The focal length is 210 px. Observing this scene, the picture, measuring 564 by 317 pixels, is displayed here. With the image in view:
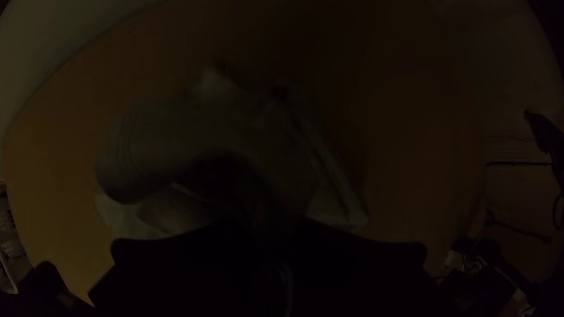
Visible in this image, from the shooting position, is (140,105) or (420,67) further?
(420,67)

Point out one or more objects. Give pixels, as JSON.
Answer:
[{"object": "t-shirt", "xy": [234, 127]}]

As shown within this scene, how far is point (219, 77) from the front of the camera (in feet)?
0.711

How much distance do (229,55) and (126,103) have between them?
0.473ft

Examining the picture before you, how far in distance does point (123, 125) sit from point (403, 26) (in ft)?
1.647

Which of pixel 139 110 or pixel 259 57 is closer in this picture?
pixel 139 110

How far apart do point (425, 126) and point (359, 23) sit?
209 mm

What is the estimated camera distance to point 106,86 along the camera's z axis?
183mm

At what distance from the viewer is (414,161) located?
28.7 cm

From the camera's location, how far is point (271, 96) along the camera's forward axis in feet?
0.631

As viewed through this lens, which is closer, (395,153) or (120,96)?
(120,96)

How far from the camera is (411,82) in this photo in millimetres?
291

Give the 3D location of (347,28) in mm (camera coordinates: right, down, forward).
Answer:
(107, -206, 262)

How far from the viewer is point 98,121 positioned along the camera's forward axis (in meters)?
0.181

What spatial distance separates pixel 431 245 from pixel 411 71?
0.347m

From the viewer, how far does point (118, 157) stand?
0.511 ft

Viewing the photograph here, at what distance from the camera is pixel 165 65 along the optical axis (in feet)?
0.669

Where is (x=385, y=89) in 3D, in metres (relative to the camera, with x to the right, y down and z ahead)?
(0.160, -0.106, 0.274)
